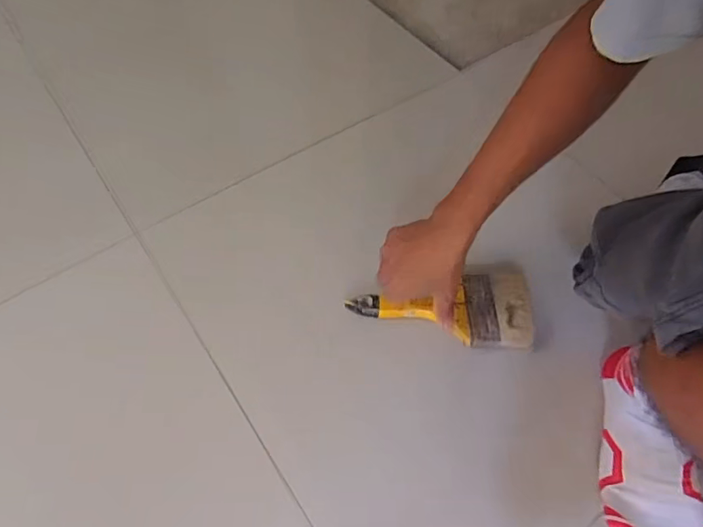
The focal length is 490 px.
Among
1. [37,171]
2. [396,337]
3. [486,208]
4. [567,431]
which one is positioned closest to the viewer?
[486,208]

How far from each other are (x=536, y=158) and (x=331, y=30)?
0.781 meters

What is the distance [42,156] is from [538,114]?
1.445 metres

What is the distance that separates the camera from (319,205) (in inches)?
32.45

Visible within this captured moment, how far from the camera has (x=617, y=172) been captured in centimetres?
68.7

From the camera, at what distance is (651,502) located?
0.464m

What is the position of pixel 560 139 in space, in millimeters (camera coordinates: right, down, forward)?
(193, -114, 451)

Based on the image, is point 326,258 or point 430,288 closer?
point 430,288

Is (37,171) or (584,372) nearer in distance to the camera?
(584,372)

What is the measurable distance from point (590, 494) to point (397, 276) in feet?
1.190

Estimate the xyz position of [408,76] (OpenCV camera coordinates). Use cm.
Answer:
(9.9, -32.6, 85.4)

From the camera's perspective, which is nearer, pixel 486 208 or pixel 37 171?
pixel 486 208

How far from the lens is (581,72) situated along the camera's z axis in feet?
1.387

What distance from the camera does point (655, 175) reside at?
678mm

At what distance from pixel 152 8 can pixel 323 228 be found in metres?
0.669

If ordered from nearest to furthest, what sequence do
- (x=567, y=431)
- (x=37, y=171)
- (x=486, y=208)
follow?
1. (x=486, y=208)
2. (x=567, y=431)
3. (x=37, y=171)

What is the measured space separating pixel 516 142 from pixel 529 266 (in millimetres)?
298

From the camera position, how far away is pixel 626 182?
688 mm

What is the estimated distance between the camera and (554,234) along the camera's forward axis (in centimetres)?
70.5

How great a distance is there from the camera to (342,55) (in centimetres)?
109.2

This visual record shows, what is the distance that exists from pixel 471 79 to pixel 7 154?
1.294m

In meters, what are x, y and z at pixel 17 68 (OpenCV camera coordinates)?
(-0.854, -0.501, 1.257)

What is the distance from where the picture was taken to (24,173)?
55.80 inches
